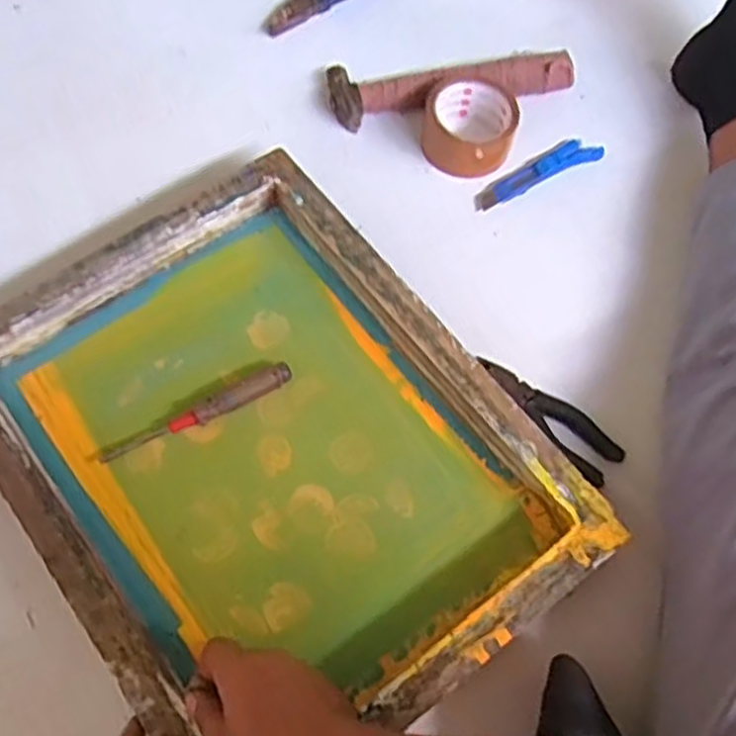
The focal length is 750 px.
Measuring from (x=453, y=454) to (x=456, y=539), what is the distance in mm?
70

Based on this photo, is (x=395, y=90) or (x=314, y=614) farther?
(x=395, y=90)

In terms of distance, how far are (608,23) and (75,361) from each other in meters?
0.668

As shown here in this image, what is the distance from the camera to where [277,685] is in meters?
0.465

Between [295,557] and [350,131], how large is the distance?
0.433 m

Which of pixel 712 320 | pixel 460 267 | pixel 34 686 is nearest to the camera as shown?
pixel 34 686

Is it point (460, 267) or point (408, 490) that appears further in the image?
point (460, 267)

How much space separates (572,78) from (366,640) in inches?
23.59

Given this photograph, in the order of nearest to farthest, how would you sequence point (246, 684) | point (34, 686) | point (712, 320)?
point (246, 684) < point (34, 686) < point (712, 320)

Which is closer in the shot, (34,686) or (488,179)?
(34,686)

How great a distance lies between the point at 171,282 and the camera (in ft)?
2.216

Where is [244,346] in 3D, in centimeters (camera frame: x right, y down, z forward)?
(-10.8, -1.9, 65.5)

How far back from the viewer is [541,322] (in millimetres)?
701

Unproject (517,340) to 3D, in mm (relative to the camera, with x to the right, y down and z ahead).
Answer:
(141, -26, 699)

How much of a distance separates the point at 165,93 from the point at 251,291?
10.26 inches

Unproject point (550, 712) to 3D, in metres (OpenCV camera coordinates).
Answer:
(0.122, 0.231, 0.499)

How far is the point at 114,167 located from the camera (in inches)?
29.24

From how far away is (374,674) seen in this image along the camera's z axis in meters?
0.555

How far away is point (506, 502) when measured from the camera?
1.990ft

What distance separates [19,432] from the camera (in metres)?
0.592

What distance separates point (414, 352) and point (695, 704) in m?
0.324

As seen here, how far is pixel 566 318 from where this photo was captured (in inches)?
27.57

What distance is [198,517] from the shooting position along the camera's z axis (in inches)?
23.48
